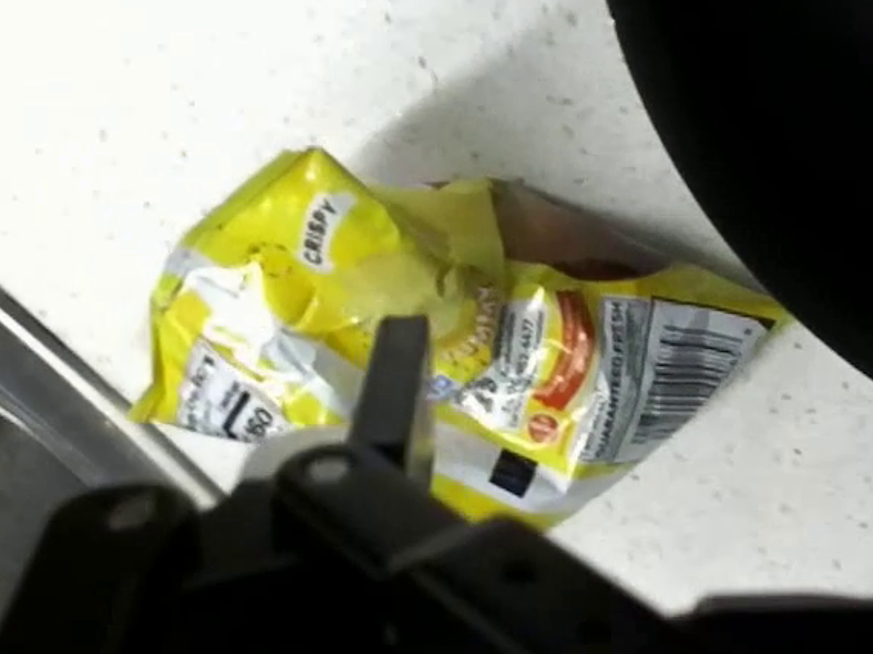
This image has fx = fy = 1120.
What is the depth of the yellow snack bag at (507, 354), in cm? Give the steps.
Actual span ≈ 13.2 cm
Edges: (171, 256), (695, 410)
Apparent span = √((695 - 171)² + (410 - 256)²) = 546 px
Distance = focal length · actual span / apparent span = 1120 · 13.2 / 546 = 27.1 cm
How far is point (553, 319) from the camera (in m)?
0.249
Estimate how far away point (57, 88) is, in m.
0.318
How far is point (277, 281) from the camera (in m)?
0.251
